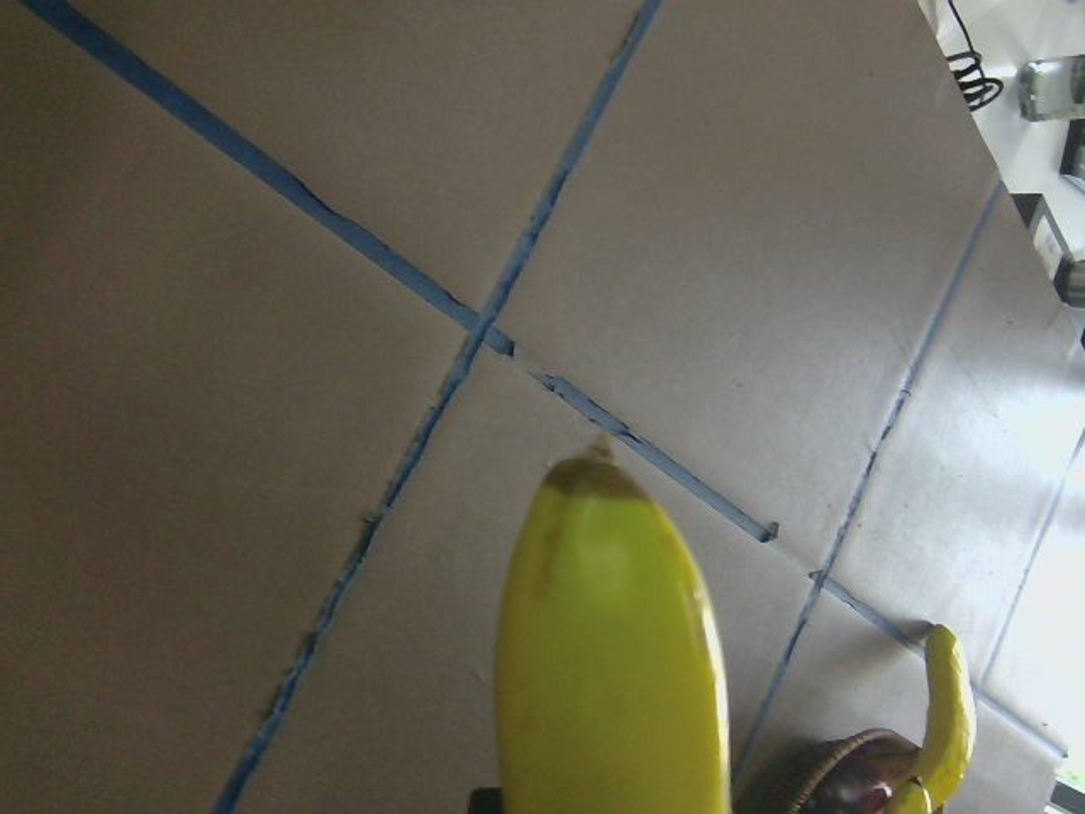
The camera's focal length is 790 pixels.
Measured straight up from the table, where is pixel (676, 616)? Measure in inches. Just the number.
10.1
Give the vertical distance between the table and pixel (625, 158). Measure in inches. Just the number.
0.0
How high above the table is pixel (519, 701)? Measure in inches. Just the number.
9.6
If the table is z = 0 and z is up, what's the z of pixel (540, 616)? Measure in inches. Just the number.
9.5
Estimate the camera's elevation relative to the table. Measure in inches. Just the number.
13.5
